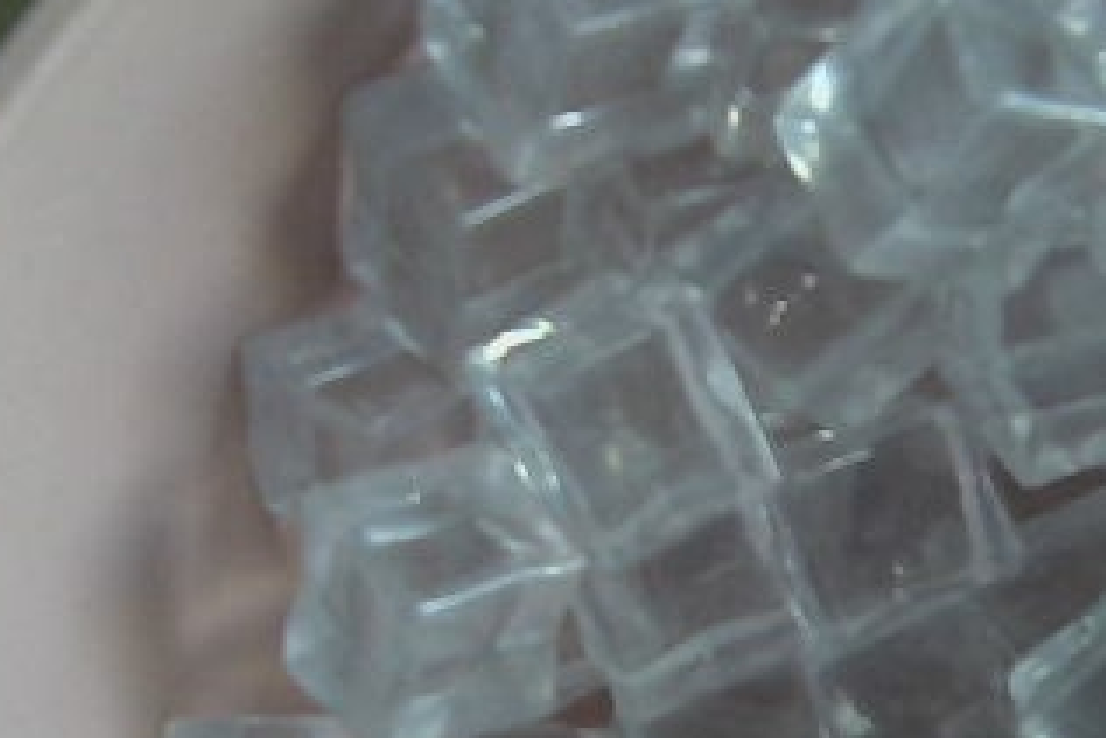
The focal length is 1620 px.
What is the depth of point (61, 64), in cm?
12.4
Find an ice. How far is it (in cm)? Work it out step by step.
Location: (957, 127)
Opposite edges: (848, 33), (1084, 202)
Span in pixels = sqrt((1084 - 848)**2 + (202 - 33)**2) = 290 px
Real span ~ 2.7 cm
Depth = focal length * real span / span in pixels = 1620 * 2.7 / 290 = 15.1 cm
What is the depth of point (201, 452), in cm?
17.0
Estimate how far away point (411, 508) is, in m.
0.167
